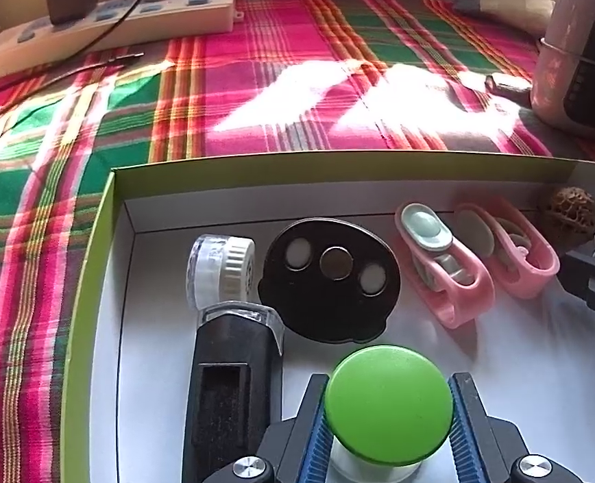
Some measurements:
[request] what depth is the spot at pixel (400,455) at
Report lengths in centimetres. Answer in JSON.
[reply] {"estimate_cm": 9.0}
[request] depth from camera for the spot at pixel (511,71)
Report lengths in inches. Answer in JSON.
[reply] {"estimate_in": 12.4}
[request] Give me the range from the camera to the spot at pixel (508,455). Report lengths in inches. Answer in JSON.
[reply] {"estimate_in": 2.8}
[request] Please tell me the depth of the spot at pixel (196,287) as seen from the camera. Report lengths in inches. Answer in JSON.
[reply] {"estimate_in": 5.2}
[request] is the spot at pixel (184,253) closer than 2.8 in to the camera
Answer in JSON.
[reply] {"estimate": false}
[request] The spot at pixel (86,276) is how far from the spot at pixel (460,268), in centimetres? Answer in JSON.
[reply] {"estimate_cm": 12.7}
